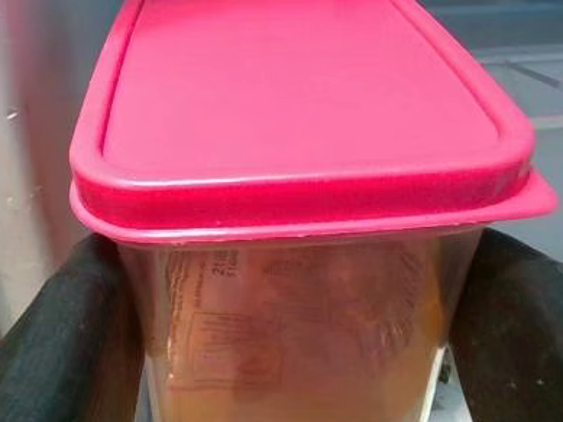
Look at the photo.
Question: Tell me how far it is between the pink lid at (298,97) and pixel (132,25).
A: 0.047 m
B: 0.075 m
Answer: A

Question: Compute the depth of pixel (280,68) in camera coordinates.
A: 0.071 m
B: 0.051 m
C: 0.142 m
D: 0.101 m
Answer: D

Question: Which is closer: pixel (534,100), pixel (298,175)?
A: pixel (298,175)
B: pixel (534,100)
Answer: A

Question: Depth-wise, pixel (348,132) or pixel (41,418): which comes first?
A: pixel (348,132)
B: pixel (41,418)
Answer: B

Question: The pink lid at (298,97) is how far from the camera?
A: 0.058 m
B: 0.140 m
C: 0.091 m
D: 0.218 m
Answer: C

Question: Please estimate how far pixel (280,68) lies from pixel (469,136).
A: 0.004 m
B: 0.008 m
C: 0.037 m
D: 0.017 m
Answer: C

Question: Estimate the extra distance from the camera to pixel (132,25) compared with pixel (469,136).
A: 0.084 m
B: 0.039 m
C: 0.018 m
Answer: B

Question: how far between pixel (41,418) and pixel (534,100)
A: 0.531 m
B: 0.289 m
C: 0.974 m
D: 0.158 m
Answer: B

